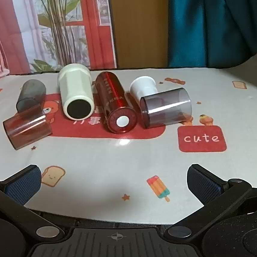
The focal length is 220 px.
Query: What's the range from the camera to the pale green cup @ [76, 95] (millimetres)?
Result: 445 millimetres.
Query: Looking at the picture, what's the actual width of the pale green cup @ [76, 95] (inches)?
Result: 2.7 inches.
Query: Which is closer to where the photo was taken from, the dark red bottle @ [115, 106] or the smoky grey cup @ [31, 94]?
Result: The dark red bottle.
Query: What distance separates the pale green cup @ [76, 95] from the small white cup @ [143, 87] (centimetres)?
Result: 13.9 centimetres.
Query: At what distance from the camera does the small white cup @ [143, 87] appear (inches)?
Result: 18.3 inches.
